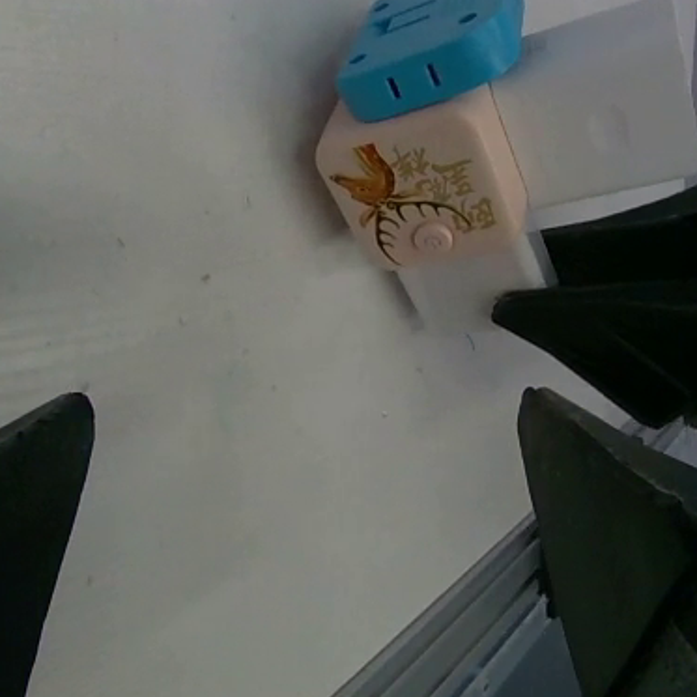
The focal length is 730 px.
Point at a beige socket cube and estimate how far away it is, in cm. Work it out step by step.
Location: (428, 189)
Edge pixels: (331, 192), (515, 160)
Size in the image = √((515 - 331)² + (192 - 160)²) = 187 px
True size ≈ 6.0 cm
Distance = focal length × true size / size in the image = 730 × 6.0 / 187 = 23.4 cm
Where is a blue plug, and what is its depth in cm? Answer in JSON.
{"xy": [436, 38], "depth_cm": 20.5}
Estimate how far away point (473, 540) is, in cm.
39.9
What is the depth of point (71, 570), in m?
0.20
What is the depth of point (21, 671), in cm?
11.3
